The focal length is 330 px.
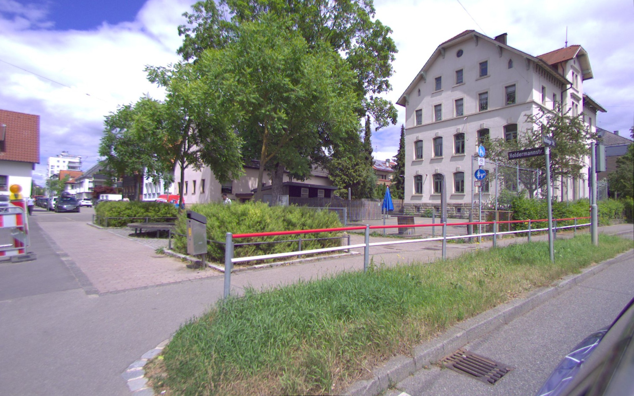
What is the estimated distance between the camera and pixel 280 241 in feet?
24.3

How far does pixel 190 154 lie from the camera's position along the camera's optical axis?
1249 centimetres

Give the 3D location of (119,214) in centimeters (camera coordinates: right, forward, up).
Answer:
(-947, 1603, -97)

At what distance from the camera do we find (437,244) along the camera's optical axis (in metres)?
12.2

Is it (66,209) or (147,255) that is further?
(66,209)

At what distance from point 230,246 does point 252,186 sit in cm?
2596

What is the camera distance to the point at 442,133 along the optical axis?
34141 mm

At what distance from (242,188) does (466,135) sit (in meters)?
22.3

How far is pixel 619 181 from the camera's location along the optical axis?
40.8 meters

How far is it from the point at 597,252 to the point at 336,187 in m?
29.4

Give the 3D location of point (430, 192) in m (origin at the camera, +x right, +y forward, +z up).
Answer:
(12.58, 35.03, 0.20)

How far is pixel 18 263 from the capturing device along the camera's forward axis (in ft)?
22.4

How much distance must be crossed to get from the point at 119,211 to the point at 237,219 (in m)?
11.8

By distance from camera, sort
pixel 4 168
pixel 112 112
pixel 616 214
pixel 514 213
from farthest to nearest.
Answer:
1. pixel 4 168
2. pixel 616 214
3. pixel 514 213
4. pixel 112 112

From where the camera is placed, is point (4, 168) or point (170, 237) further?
point (4, 168)

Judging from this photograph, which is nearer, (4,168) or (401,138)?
(4,168)

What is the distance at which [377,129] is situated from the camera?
21.1m

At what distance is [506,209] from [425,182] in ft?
67.8

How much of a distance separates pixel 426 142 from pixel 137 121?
102ft

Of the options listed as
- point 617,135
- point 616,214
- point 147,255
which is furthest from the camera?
point 617,135

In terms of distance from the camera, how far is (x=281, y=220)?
7.97 meters

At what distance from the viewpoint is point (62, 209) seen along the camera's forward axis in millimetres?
32460

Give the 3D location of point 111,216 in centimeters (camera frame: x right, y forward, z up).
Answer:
(-964, 1566, -105)
